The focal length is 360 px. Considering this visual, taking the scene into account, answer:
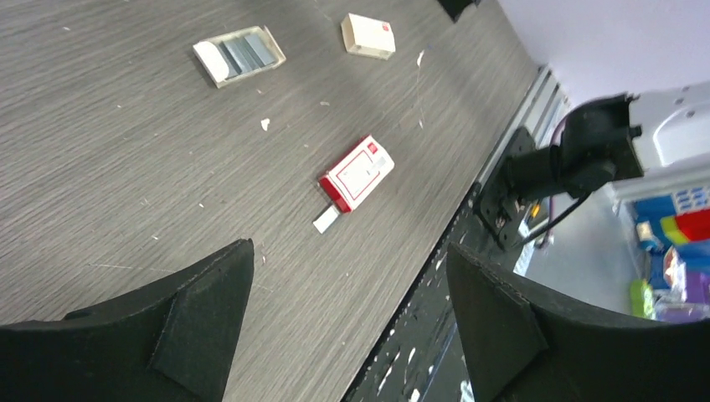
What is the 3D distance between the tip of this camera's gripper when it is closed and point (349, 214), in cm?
16.2

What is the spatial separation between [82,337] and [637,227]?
907 mm

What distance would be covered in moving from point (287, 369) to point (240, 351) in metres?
0.037

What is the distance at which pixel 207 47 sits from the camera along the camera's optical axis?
25.0 centimetres

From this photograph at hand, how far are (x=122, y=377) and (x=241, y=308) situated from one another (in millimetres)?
68

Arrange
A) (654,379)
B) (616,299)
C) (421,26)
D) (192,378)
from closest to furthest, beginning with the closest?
1. (654,379)
2. (192,378)
3. (421,26)
4. (616,299)

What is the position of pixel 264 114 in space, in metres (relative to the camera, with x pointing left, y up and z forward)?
(0.071, 0.070, 0.284)

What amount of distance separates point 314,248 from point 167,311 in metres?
0.205

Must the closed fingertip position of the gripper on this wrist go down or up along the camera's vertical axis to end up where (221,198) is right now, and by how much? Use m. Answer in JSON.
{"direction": "up", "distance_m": 0.021}

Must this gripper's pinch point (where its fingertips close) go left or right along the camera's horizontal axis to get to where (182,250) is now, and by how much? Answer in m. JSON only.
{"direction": "left", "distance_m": 0.106}

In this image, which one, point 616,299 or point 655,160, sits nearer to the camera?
point 655,160

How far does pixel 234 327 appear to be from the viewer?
0.411 feet

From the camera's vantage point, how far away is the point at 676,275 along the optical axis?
68.9cm

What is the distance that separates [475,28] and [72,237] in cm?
54.0

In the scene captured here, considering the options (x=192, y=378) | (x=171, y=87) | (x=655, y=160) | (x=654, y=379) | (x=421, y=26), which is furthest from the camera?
(x=421, y=26)

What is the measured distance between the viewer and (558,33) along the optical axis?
60.9cm

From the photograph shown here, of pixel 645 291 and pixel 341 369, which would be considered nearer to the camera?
pixel 341 369

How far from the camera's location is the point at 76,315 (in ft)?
0.233

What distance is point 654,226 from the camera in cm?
70.8

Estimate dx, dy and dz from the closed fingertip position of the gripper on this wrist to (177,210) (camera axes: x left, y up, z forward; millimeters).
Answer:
(111, 13, 81)

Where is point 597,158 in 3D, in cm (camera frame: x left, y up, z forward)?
(-24.5, 4.5, 36.1)

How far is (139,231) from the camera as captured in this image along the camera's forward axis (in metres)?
0.215

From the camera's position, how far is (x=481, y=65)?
510 millimetres

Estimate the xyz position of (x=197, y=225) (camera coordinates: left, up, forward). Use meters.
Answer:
(0.103, -0.015, 0.236)

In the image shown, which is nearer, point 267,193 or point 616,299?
point 267,193

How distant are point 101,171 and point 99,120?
32 millimetres

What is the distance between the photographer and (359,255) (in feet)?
1.012
